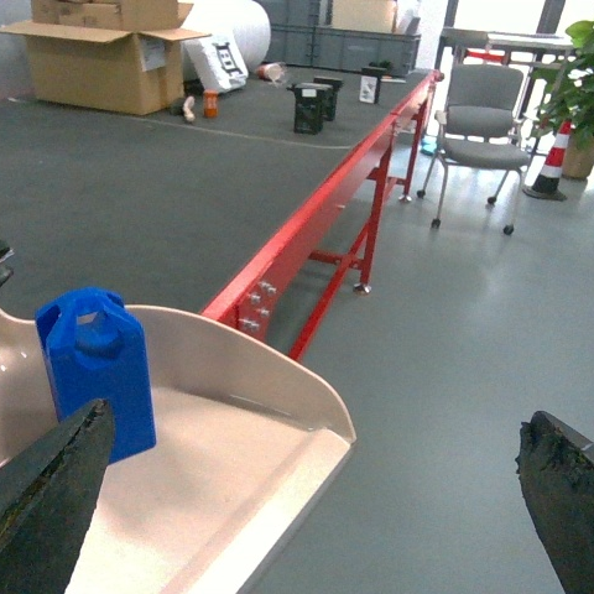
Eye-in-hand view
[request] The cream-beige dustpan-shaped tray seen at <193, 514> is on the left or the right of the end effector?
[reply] left
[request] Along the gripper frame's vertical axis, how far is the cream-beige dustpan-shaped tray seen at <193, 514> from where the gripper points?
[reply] down by 0.148 meters
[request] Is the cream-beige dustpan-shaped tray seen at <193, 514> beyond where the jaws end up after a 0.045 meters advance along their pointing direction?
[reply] yes
